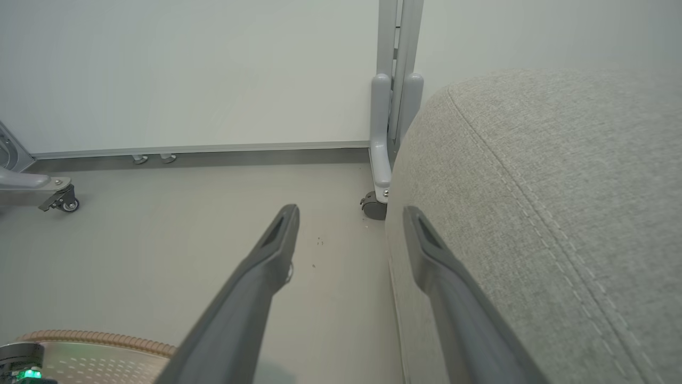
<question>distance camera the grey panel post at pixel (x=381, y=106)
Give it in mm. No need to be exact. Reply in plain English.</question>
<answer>I'd say 568 mm.</answer>
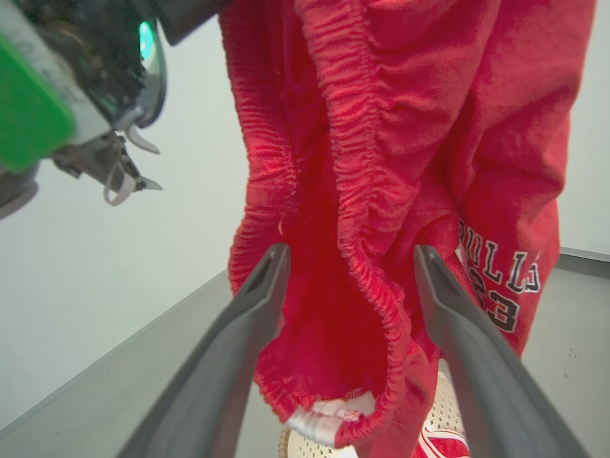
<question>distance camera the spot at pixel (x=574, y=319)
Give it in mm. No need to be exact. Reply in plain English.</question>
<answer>I'd say 576 mm.</answer>
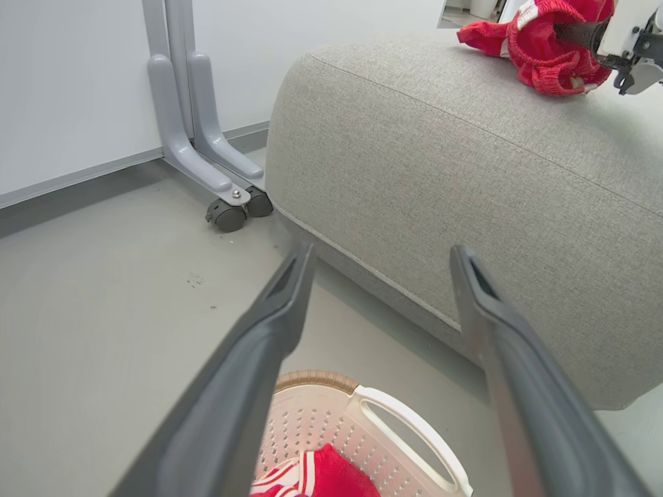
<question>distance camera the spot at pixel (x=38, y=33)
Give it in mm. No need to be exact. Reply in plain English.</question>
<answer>I'd say 427 mm.</answer>
